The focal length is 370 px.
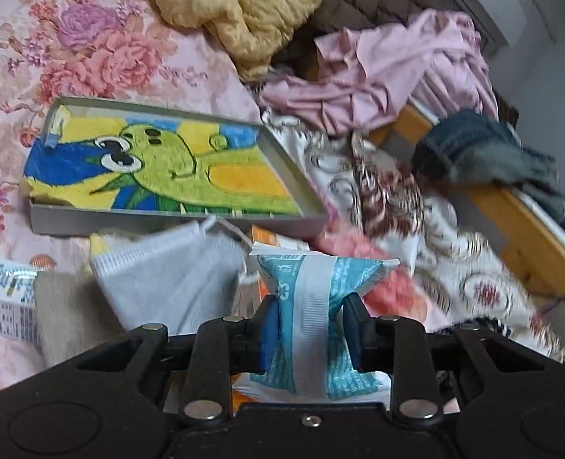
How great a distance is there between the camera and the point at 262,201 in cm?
49.0

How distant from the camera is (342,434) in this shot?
5.5 centimetres

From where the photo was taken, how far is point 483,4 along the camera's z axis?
137.5 cm

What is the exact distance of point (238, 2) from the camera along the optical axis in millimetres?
728

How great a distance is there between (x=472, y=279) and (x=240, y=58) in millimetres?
638

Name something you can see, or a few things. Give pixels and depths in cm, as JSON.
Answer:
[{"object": "floral bedspread", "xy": [101, 40], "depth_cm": 54.6}, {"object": "soft blue-and-white packet", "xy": [315, 300], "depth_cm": 13.9}, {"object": "grey face mask", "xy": [170, 270], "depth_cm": 19.3}]

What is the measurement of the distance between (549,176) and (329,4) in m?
0.622

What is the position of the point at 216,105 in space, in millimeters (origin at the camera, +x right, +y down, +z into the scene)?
(-124, -228, 647)

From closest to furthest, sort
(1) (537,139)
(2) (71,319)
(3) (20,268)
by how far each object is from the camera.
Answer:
(2) (71,319)
(3) (20,268)
(1) (537,139)

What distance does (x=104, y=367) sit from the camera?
0.262 feet

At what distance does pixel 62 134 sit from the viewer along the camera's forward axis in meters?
0.419

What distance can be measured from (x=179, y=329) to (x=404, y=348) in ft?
0.427

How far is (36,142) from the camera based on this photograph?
1.092ft

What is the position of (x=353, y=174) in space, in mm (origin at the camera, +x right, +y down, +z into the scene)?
(113, -89, 577)

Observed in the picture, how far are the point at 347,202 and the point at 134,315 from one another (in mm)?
426

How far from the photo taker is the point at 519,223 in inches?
19.90

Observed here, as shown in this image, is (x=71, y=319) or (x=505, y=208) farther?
(x=505, y=208)

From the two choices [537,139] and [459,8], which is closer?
[459,8]
